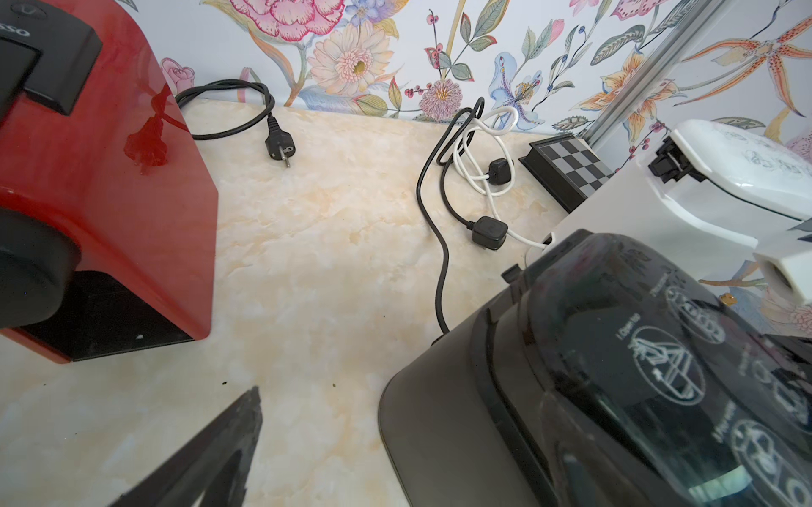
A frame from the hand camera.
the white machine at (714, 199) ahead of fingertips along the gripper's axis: 0.170 m.
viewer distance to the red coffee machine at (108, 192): 0.155 m.
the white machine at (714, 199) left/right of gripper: Right.
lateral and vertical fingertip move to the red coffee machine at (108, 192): Left by 0.161 m, then up by 0.043 m.
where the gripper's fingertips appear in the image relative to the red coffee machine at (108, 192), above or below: Below.
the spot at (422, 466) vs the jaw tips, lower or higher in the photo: Lower.
